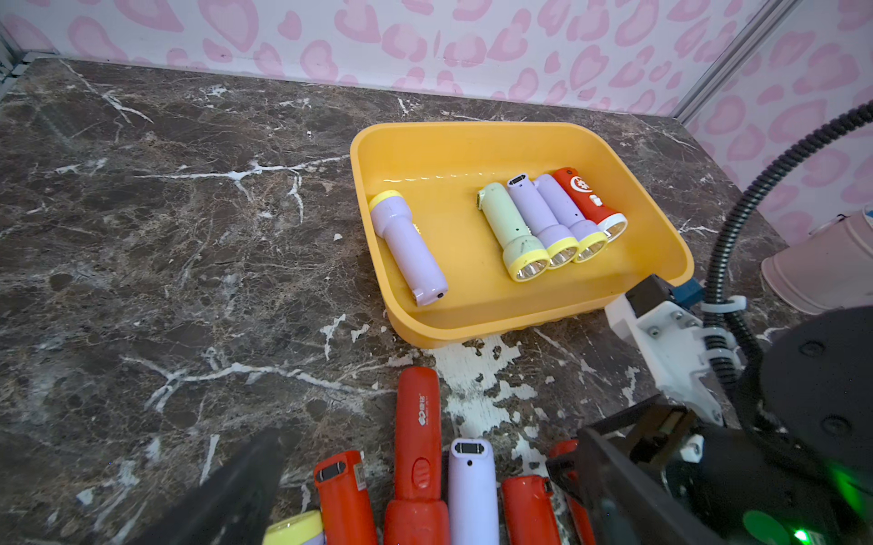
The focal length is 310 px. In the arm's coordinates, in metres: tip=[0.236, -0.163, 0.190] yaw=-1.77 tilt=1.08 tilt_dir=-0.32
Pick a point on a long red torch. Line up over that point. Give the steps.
Long red torch: at (415, 471)
Going straight down, the gripper lands at: (377, 472)
Gap right in the picture ≈ 0.024 m
Gap up in the picture ≈ 0.000 m
Picture right, in the arm's axes = (cos(yaw), sin(yaw)) = (cos(-1.77), sin(-1.77)) = (-0.198, -0.980)
Picture up, in the arm's axes = (-sin(yaw), cos(yaw)) = (0.980, -0.198)
Move = gap right * picture right + gap up * picture up = 0.024 * (-0.198, -0.980) + 0.000 * (0.980, -0.198) = (-0.005, -0.024) m
Target = tip + move = (0.236, -0.163) + (-0.005, -0.024) = (0.231, -0.187) m
Length of the move = sqrt((-0.005)^2 + (-0.024)^2) = 0.025 m
Lined up before the move (within 0.02 m)? 0.025 >= 0.02, so no
